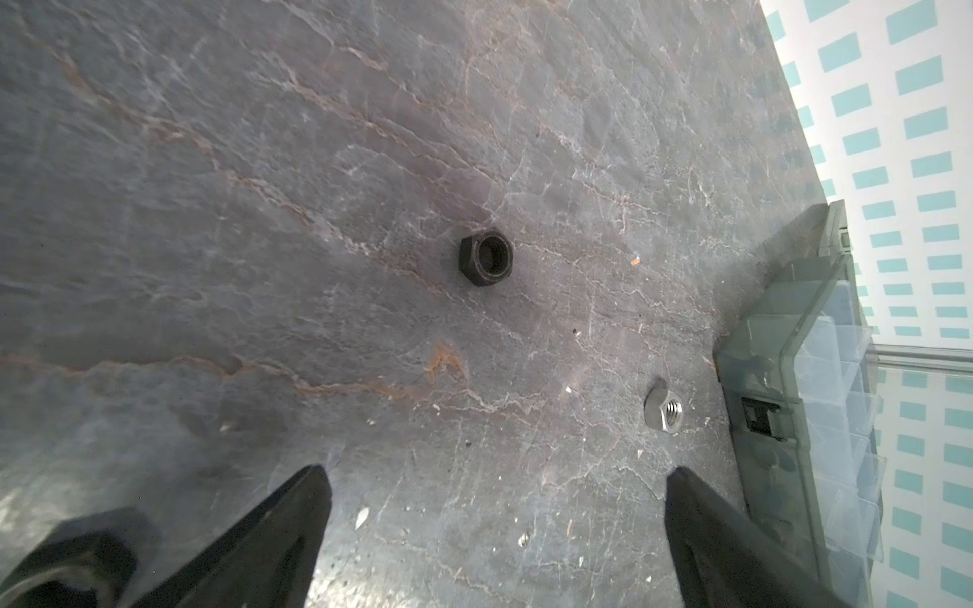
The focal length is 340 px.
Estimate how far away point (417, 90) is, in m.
0.136
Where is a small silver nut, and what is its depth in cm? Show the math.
Location: (664, 404)
Edges: (658, 429), (668, 390)
Apparent span = √((668 − 658)² + (429 − 390)²) = 40 px
True span ≈ 2.4 cm
Depth = focal length × true span ÷ apparent span = 340 × 2.4 ÷ 40 = 20.4 cm
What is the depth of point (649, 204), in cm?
22.5
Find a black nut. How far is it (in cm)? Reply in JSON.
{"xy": [484, 248], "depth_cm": 14.4}
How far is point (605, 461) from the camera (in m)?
0.194
